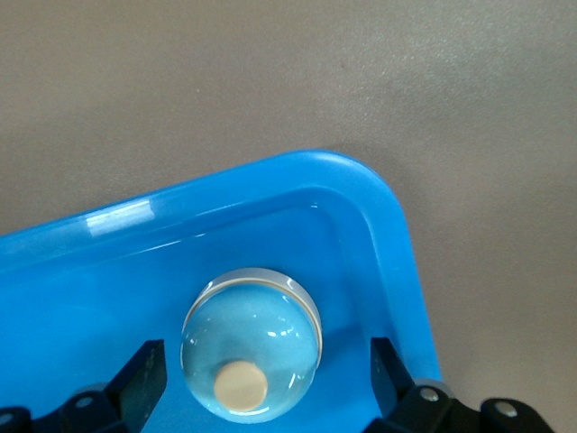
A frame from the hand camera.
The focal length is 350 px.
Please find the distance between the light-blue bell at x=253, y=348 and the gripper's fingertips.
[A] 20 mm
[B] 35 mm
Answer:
[B]
